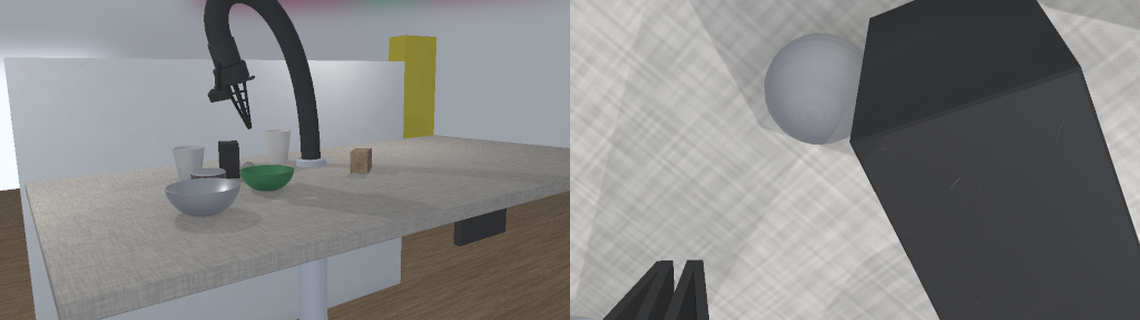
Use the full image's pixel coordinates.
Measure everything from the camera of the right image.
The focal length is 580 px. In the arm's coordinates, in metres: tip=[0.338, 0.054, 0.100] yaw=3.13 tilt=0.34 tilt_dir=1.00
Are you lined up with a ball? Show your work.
Ball: at (814, 88)
Going straight down, the gripper lands at: (779, 72)
Offset right in the picture ≈ 0.013 m
Offset up in the picture ≈ -0.001 m
Picture right, in the arm's axes = (cos(yaw), sin(yaw)) = (cos(3.13), sin(3.13)) = (-1.000, 0.012)
Picture up, in the arm's axes = (-sin(yaw), cos(yaw)) = (-0.012, -1.000)
Move = offset right × picture right + offset up × picture up = 0.013 × (-1.000, 0.012) + (-0.001) × (-0.012, -1.000) = (-0.013, 0.001) m
New position = tip + move = (0.338, 0.054) + (-0.013, 0.001) = (0.325, 0.055) m
Distance to move = √((-0.013)² + 0.001²) = 0.013 m
Lined up (within 0.02 m)? 0.013 < 0.02, so yes
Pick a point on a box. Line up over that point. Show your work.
Box: at (999, 170)
Going straight down, the gripper lands at: (779, 72)
Offset right in the picture ≈ 0.062 m
Offset up in the picture ≈ 0.008 m (as if seen from straight overhead; perspective puts the point's pixel below the landing spot)
Picture right, in the arm's axes = (cos(yaw), sin(yaw)) = (cos(3.13), sin(3.13)) = (-1.000, 0.012)
Picture up, in the arm's axes = (-sin(yaw), cos(yaw)) = (-0.012, -1.000)
Move = offset right × picture right + offset up × picture up = 0.062 × (-1.000, 0.012) + 0.008 × (-0.012, -1.000) = (-0.062, -0.007) m
New position = tip + move = (0.338, 0.054) + (-0.062, -0.007) = (0.276, 0.047) m
Distance to move = √((-0.062)² + (-0.007)²) = 0.062 m
Lined up before the move (within 0.02 m)? 0.062 ≥ 0.02, so no
